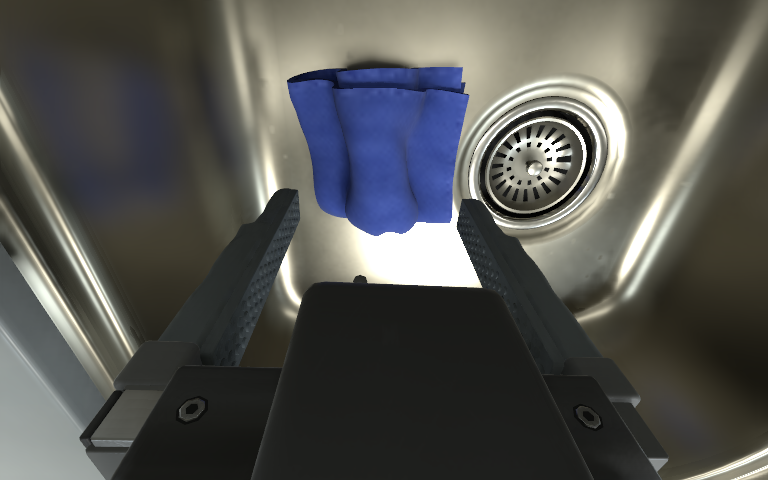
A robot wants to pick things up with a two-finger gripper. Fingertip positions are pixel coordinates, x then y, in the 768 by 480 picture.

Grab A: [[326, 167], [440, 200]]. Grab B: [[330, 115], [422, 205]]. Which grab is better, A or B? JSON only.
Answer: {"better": "A", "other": "slips"}

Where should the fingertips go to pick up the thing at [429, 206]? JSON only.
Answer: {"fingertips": [[330, 92], [476, 91]]}

